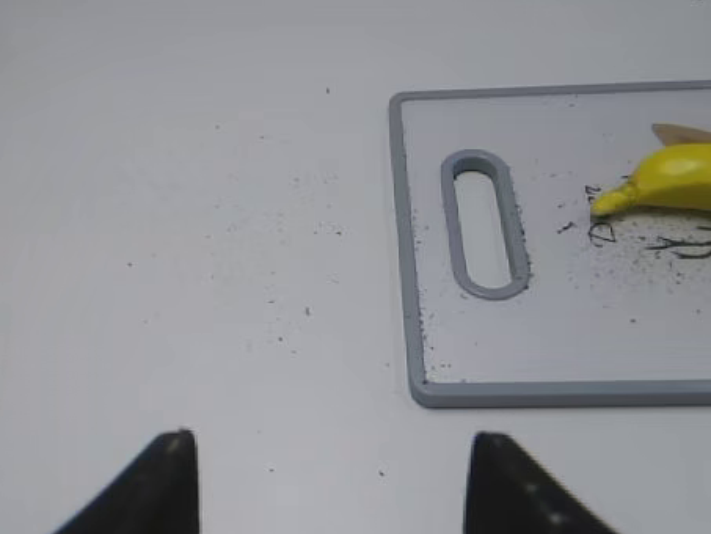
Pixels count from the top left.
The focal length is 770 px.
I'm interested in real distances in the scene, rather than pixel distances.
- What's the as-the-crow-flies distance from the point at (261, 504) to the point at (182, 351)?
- Approximately 9 centimetres.
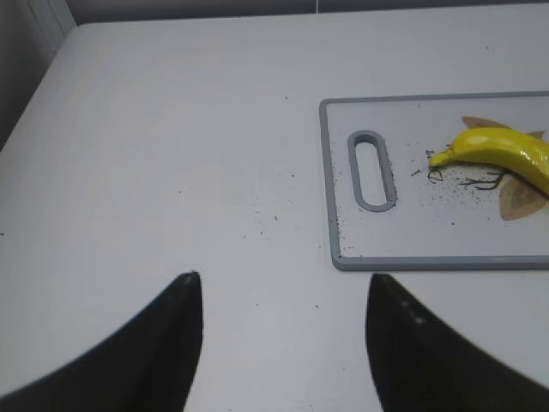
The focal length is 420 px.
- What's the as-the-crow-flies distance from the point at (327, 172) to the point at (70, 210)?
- Approximately 27 centimetres.
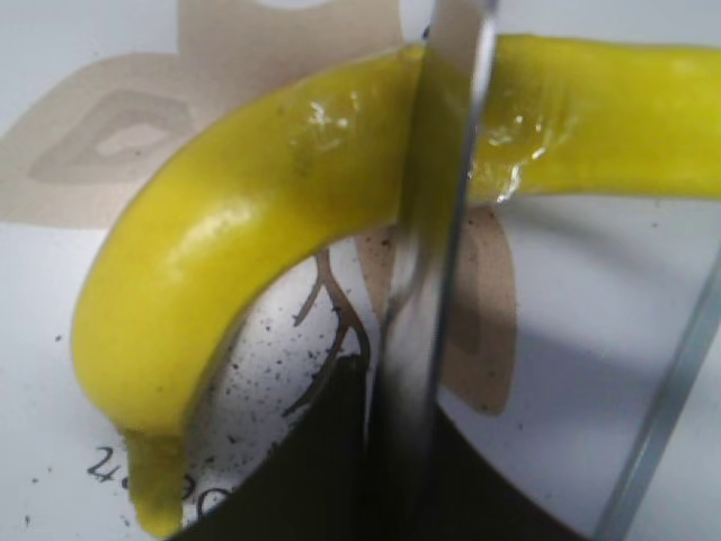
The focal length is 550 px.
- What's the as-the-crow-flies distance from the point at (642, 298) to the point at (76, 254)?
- Approximately 14 centimetres.
